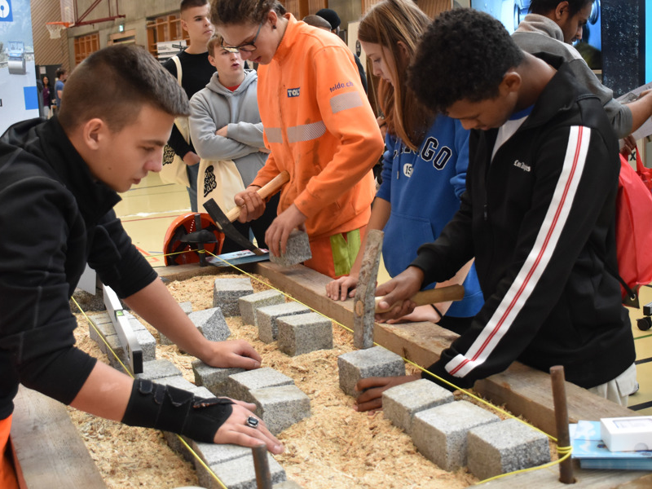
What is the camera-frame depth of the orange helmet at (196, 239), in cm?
313.3
